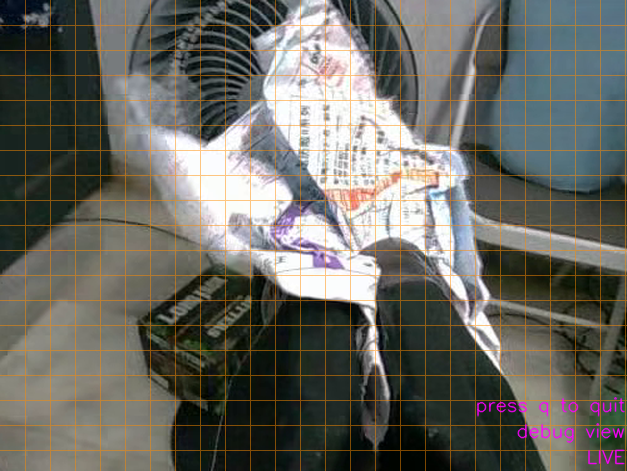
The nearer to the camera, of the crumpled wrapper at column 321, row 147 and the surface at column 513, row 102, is the crumpled wrapper at column 321, row 147.
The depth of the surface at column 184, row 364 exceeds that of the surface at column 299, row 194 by 76.5cm.
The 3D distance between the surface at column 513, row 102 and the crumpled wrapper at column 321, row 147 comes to 94.7cm.
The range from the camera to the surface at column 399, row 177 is 11.5cm.
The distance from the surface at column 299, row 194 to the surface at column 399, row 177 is 2.7cm.
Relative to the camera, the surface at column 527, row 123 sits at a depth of 94.1cm.
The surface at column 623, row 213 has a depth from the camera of 89.0cm.
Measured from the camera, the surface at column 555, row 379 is 104.4cm away.
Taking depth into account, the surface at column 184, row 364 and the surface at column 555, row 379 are 74.1cm apart.
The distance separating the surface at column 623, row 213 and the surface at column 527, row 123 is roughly 22.7cm.
